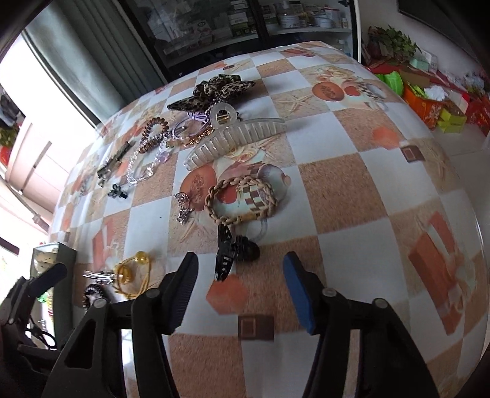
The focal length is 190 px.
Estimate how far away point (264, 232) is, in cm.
14.2
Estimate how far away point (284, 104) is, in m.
0.20
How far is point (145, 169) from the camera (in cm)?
22.6
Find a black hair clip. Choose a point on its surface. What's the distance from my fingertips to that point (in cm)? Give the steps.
Where the fingertips would meet: at (241, 261), depth ≈ 12.9 cm
Black hair clip: at (242, 249), depth ≈ 12.7 cm
Forward = object depth - fingertip depth = 12.7 - 12.9 = -0.2 cm
Right of the fingertips ≈ 0.0 cm
Down from the fingertips ≈ -0.9 cm
Straight-line distance = √(forward² + right² + down²) = √((-0.2)² + 0.0² + (-0.9)²) = 0.9 cm
